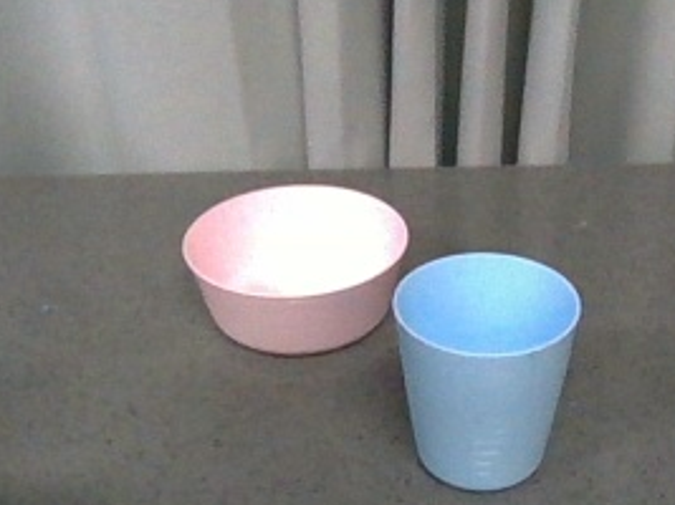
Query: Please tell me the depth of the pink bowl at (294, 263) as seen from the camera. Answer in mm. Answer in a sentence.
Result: The estimated depth of the pink bowl at (294, 263) from the camera is 600 millimeters.
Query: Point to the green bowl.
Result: There isn't a green bowl in this view.
